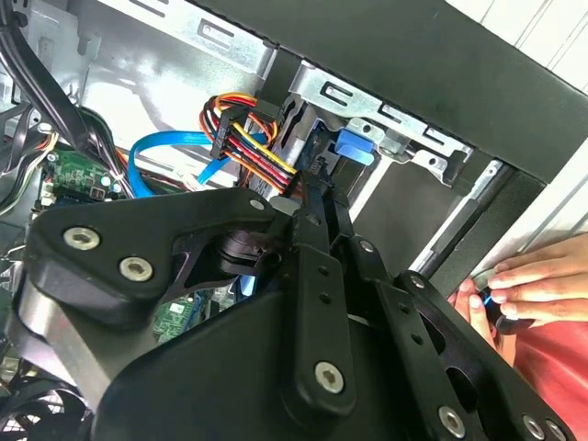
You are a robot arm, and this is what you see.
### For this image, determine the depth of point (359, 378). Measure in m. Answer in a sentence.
From the lens, point (359, 378) is about 0.074 m away.

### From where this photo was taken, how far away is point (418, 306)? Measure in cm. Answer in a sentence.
The estimated depth of point (418, 306) from the camera is 11.0 cm.

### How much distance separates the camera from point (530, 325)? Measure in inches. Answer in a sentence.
In camera coordinates, point (530, 325) has a depth of 15.9 in.

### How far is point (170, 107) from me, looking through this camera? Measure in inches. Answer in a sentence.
Point (170, 107) sits 11.6 in from the camera.

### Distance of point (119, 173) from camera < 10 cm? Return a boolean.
false

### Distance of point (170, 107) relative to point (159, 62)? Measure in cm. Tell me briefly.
Straight-line distance, point (159, 62) to point (170, 107): 3.5 cm.

